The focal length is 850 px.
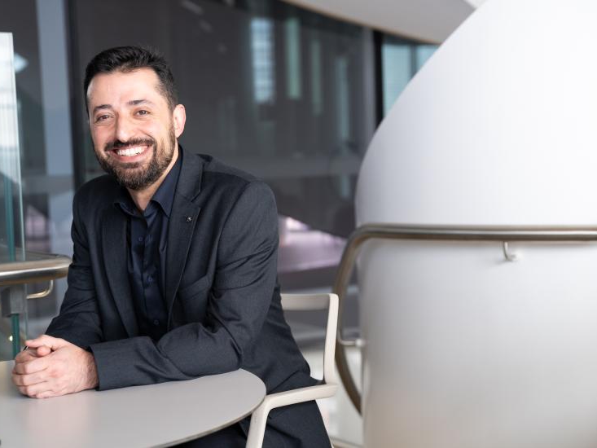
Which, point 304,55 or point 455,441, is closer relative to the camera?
point 455,441

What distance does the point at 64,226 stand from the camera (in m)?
5.44

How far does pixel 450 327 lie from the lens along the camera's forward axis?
3.25 metres

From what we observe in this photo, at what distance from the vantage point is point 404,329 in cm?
342

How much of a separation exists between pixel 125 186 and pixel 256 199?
1.07 feet

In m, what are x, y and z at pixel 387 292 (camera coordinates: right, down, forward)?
(0.36, 0.28, 3.46)

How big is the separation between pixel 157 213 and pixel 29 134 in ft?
11.4

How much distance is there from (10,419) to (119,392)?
23cm

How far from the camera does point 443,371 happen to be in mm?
3319

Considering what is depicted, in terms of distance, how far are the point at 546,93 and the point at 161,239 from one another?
1.57 meters

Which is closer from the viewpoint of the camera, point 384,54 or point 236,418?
point 236,418

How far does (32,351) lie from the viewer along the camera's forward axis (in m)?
1.73

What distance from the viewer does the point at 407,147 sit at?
3287 millimetres

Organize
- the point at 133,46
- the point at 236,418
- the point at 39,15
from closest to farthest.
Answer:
the point at 236,418 → the point at 133,46 → the point at 39,15

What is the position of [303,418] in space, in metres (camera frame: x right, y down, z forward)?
(0.01, 0.46, 2.01)

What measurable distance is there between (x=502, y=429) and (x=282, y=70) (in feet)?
12.6

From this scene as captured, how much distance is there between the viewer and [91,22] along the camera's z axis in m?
5.44

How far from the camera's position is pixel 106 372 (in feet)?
5.40

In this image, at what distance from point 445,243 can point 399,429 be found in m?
0.88

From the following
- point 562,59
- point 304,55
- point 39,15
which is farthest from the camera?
point 304,55

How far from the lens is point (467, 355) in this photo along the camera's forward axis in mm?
3220

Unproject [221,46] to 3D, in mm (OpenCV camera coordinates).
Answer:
(-558, -1277, 6091)
